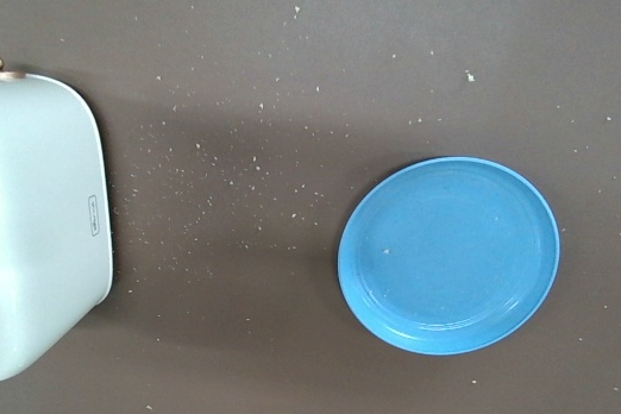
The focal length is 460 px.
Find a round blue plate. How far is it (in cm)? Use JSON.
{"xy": [449, 253], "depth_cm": 43.9}
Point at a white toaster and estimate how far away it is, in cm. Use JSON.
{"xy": [19, 209], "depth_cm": 31.8}
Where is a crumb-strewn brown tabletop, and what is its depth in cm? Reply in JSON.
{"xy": [256, 79], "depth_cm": 40.1}
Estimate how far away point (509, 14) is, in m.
0.36
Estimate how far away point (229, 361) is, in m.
0.52
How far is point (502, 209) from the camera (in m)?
0.41
